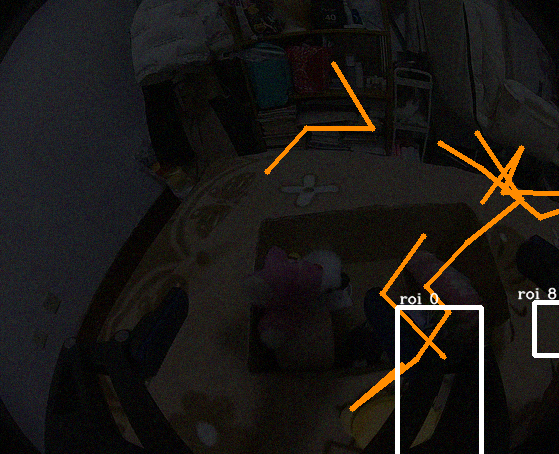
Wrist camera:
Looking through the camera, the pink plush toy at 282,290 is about 6.0 in away.
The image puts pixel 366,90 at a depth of 32.7 in.
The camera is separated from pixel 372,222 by 8.2 in.
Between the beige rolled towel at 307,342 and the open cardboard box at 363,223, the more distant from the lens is the open cardboard box.
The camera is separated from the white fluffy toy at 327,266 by 9.0 in.
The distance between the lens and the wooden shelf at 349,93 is 32.7 in.
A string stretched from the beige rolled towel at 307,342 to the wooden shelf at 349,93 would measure 40.9 in.
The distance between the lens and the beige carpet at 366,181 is 15.5 in.
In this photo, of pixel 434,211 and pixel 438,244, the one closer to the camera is pixel 434,211.
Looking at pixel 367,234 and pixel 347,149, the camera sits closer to pixel 367,234.
